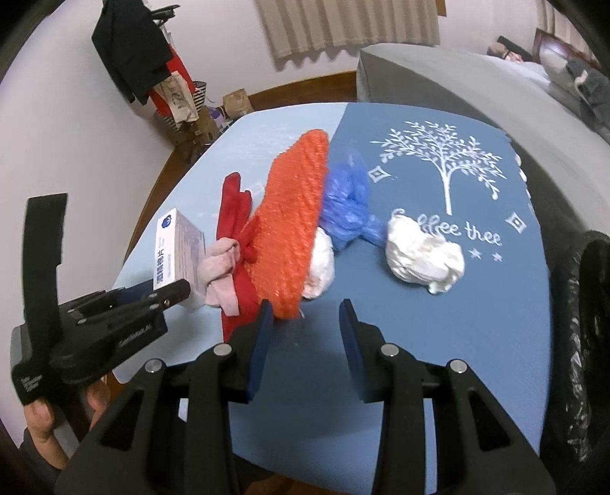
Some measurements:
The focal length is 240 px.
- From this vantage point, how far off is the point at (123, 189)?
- 921 mm.
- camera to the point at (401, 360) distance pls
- 70 mm.
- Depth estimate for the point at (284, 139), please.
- 376 mm.
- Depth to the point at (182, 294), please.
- 177 mm.
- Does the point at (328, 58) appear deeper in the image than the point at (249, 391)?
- Yep.
